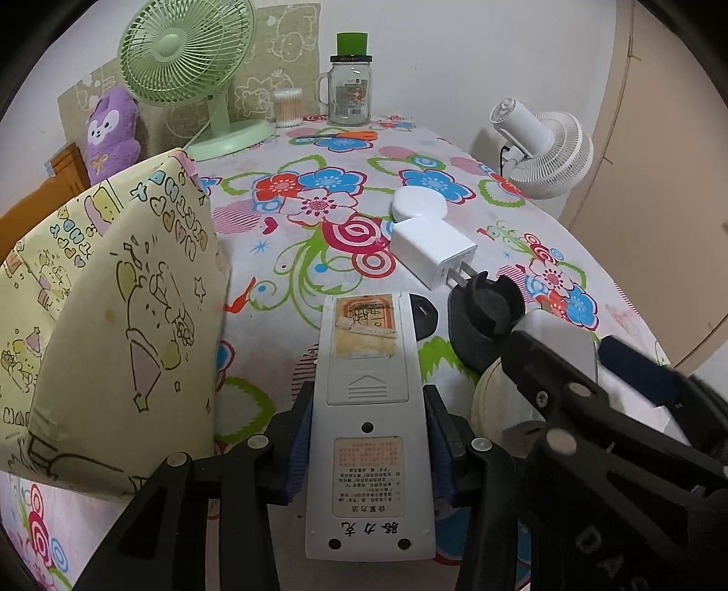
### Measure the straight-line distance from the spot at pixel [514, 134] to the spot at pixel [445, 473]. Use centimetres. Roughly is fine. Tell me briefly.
Close to 72 cm.

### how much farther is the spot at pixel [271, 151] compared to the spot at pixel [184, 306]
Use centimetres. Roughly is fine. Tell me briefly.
The spot at pixel [271, 151] is farther by 23 cm.

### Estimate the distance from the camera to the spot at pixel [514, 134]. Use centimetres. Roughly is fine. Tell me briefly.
Looks like 49 cm.

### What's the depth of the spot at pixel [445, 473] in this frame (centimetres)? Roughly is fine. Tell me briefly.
Looks like 7 cm.

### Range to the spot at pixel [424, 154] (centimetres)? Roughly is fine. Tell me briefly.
Somewhere near 33 cm.

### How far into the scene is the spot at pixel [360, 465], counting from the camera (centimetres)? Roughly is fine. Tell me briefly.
About 9 cm.

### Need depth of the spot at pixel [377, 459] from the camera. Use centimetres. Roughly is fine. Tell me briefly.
The depth is 9 cm.

